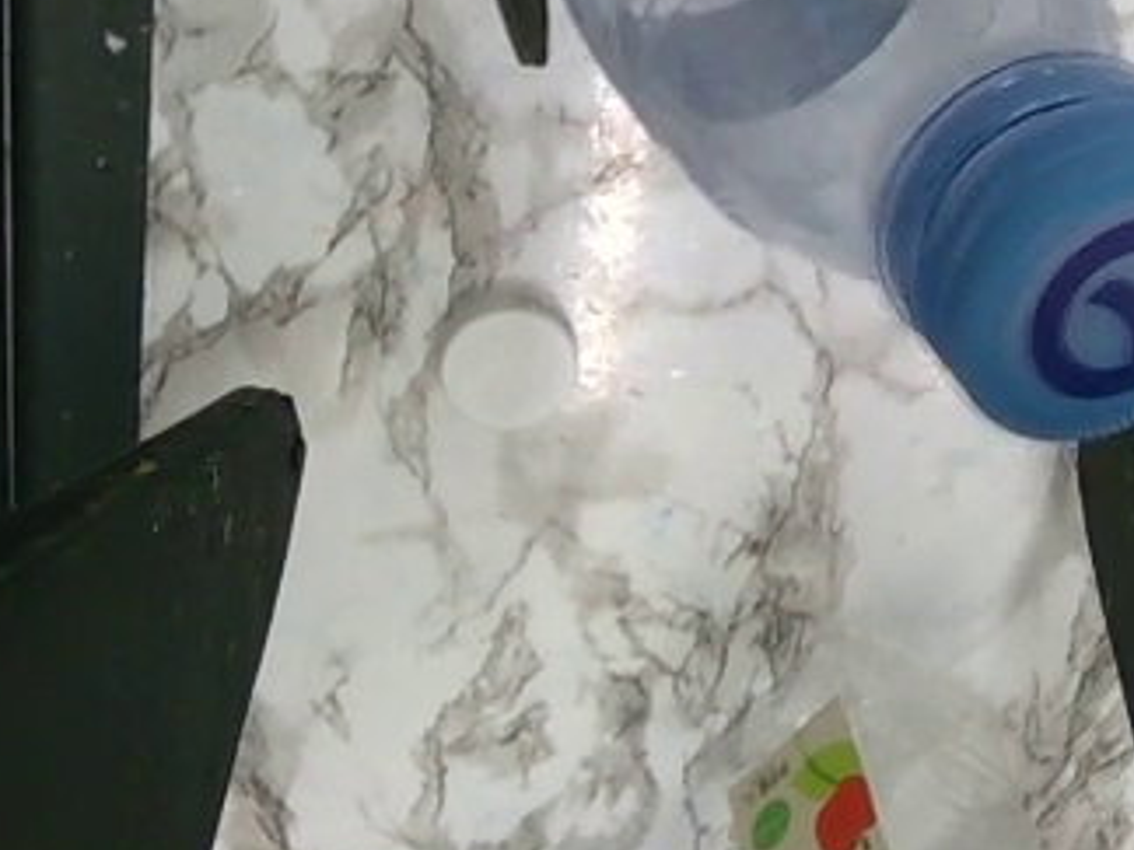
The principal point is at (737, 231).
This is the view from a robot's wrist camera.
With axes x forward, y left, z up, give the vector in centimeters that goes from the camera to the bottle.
(14.2, -0.6, 2.0)
